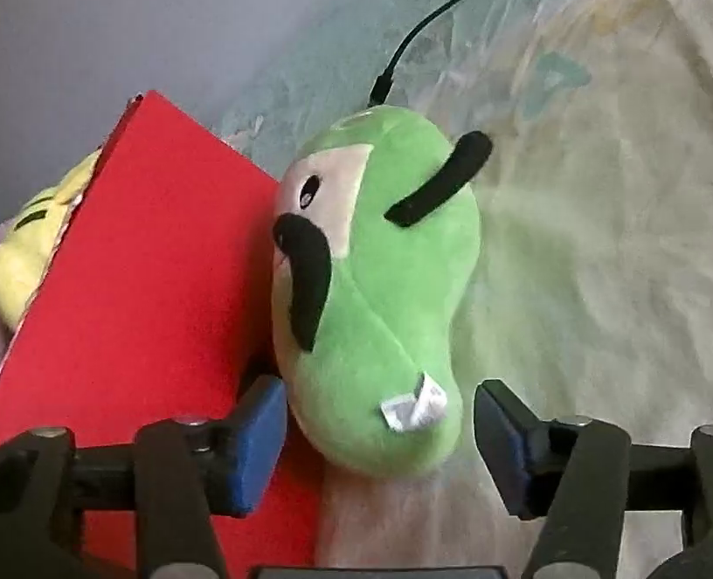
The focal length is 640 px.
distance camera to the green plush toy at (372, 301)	18.1 cm
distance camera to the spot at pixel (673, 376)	15.5 cm
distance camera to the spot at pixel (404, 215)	19.1 cm
